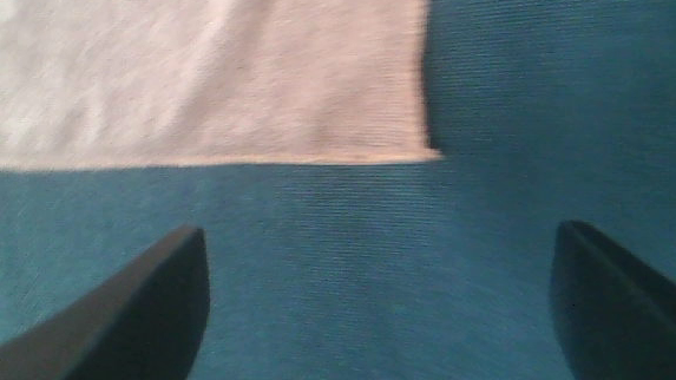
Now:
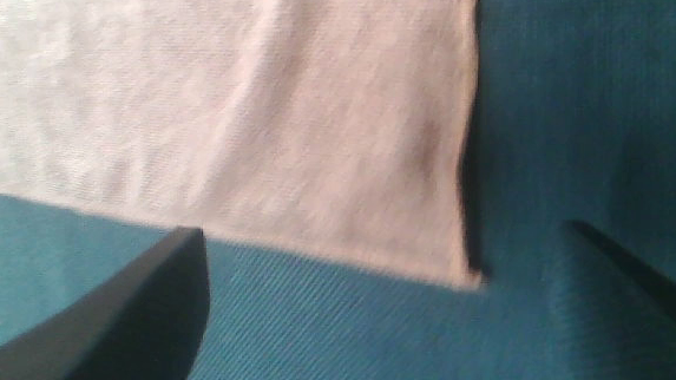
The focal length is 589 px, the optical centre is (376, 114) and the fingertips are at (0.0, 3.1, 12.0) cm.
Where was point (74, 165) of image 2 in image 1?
[15, 123]
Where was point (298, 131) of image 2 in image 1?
[270, 56]
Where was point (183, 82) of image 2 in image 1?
[149, 26]
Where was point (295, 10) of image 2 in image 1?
out of view
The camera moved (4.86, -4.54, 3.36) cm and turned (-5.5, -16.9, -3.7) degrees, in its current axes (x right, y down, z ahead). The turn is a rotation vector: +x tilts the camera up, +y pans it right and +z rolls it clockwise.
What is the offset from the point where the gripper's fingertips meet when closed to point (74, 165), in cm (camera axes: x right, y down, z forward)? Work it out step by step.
In image 1: (15, 123)
Lens distortion: small
Corrected for the turn = (15, 123) rotated by (5.5, 16.9, 3.7) degrees = (223, 53)
Shift in x = 223 - 74 = 149 px
Pixels from centre = 223 - 376 = -153 px
Depth = (focal length * move right - pixels from centre * move ahead) / shift = (589 * 4.86 - (-153) * 3.36) / 149 = (2862.54 - (-514.08)) / 149 = 3376.62 / 149 = 22.7 cm
Right of the camera: about -11.5 cm
Down from the camera: about 2.0 cm
From the fingertips = (right, down, depth) - fingertips = (-11.5, 2.0, 22.7) - (0.0, 3.1, 12.0) = (-11.5, -1.1, 10.7) cm
Between the fingers? no
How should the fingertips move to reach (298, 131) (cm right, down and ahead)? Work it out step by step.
In image 1: (270, 56)
Lens distortion: small
Corrected for the turn = (270, 56) rotated by (5.5, 16.9, 3.7) degrees = (451, -3)
Shift in x = 451 - 298 = 153 px
Pixels from centre = 451 - 376 = 75 px
Depth = (focal length * move right - pixels from centre * move ahead) / shift = (589 * 4.86 - 75 * 3.36) / 153 = (2862.54 - 252) / 153 = 2610.54 / 153 = 17.1 cm
Right of the camera = (x - centre x) * depth / focal length = (298 - 376) * 17.1 / 589 = -2.3 cm
Down from the camera = (y - centre y) * depth / focal length = (131 - 114) * 17.1 / 589 = 0.5 cm
From the fingertips = (right, down, depth) - fingertips = (-2.3, 0.5, 17.1) - (0.0, 3.1, 12.0) = (-2.3, -2.6, 5.1) cm
Between the fingers? no
